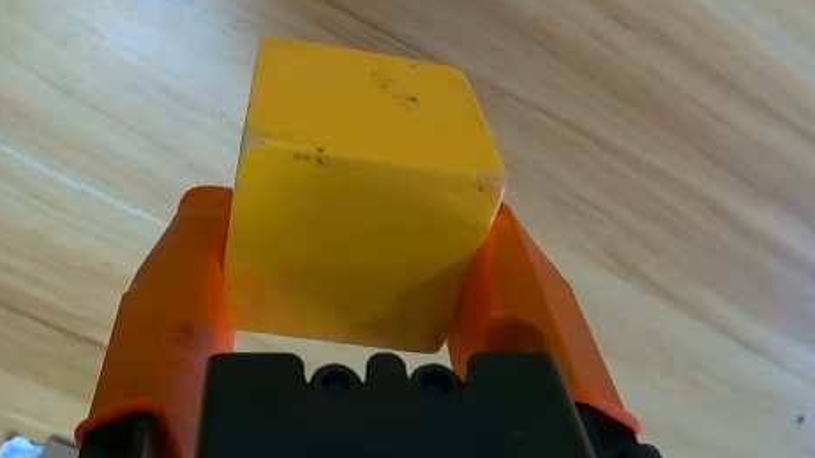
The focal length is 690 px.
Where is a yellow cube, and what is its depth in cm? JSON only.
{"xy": [367, 198], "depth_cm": 10.8}
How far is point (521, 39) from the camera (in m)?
0.22
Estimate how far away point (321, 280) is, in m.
0.12
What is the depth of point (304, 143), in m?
0.10
